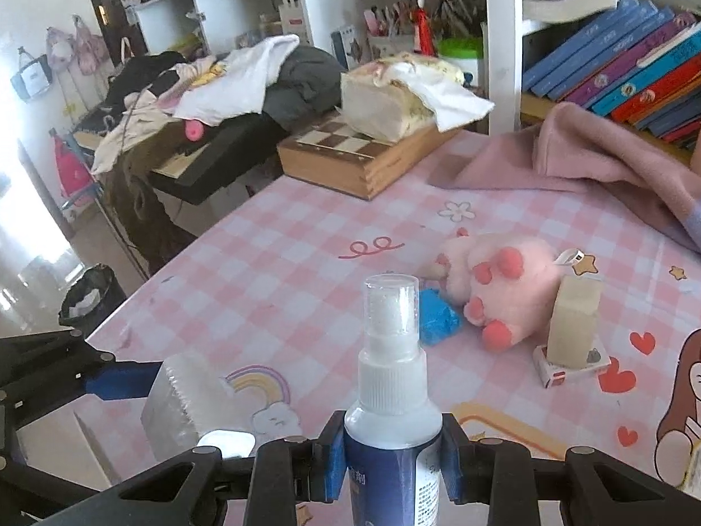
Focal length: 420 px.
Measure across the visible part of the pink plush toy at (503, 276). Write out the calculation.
True size ≈ 8.0 cm
Endpoints: (463, 312), (544, 241)
Size in the image = sqrt((544 - 463)^2 + (312 - 241)^2) = 108 px
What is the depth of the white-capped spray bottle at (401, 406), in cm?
11.9
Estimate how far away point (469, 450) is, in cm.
9.9
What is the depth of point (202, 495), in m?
0.07
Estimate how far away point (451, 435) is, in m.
0.11
